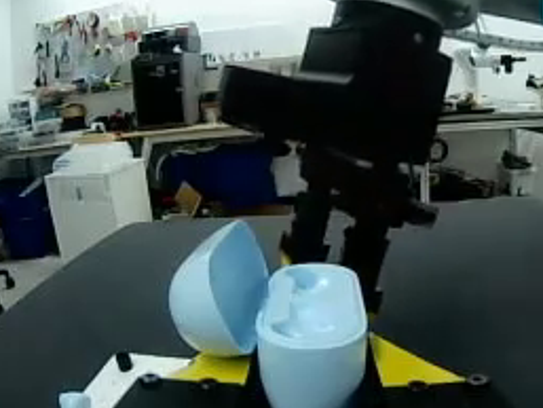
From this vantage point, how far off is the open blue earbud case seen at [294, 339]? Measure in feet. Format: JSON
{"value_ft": 0.3}
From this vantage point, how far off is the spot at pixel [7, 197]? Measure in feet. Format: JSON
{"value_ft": 9.0}
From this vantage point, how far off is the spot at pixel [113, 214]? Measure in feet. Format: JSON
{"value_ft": 7.0}
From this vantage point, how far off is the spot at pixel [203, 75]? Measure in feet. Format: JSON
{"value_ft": 9.6}
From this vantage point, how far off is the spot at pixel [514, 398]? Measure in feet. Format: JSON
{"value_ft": 0.8}
